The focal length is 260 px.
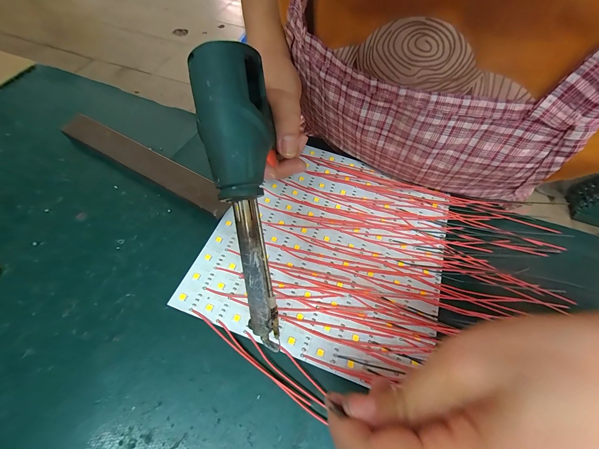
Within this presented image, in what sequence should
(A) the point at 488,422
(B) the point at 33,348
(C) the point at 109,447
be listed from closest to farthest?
(A) the point at 488,422, (C) the point at 109,447, (B) the point at 33,348

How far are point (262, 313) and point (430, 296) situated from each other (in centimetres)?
15.8

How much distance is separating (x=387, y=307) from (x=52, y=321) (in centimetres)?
26.7

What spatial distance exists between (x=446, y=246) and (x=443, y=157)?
8.9 cm

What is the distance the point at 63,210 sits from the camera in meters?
0.246

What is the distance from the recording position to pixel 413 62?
18.6 cm

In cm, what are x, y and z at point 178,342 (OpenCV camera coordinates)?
(-9.4, 9.1, 19.8)

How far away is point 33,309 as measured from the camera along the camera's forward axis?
0.660ft

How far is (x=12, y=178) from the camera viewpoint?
0.261 m

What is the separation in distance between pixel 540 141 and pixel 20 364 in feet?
1.286

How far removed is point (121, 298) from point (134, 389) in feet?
0.230

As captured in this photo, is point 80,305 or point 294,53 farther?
point 294,53

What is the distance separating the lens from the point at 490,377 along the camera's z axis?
0.093m

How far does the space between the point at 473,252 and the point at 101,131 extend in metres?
0.405

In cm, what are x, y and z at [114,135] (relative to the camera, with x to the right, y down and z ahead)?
(-19.9, -9.5, 27.5)

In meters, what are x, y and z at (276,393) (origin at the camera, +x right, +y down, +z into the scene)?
(-0.017, 0.123, 0.186)

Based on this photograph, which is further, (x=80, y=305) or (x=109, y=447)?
(x=80, y=305)

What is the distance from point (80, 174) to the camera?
26.7 cm

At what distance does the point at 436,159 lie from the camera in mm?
217

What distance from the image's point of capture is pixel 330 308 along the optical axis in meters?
0.216

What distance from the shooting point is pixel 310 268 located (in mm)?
233

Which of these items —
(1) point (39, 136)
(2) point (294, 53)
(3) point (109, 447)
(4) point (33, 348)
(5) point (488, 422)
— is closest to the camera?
(5) point (488, 422)

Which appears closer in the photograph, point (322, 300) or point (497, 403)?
point (497, 403)
